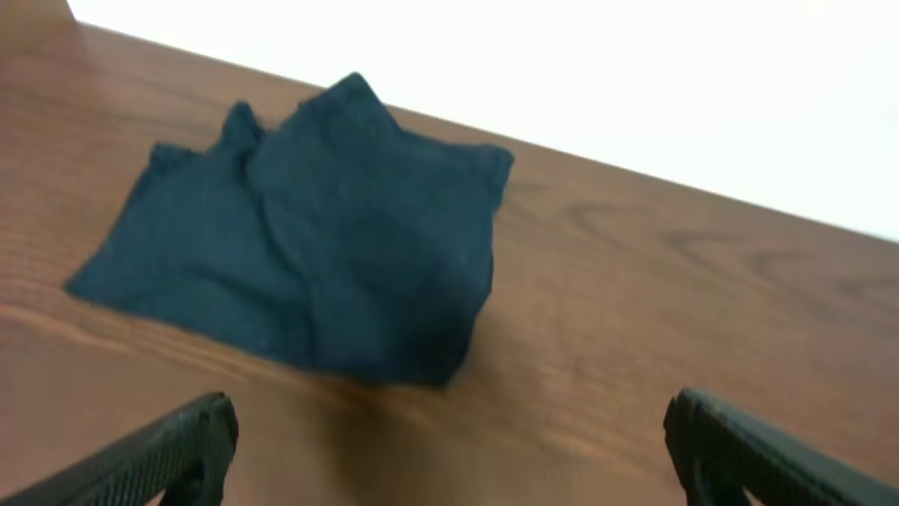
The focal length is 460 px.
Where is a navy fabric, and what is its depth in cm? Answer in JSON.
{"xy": [301, 238], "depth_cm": 34.5}
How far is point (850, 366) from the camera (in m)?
0.422
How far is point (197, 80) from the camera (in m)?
0.505
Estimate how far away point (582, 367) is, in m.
0.370
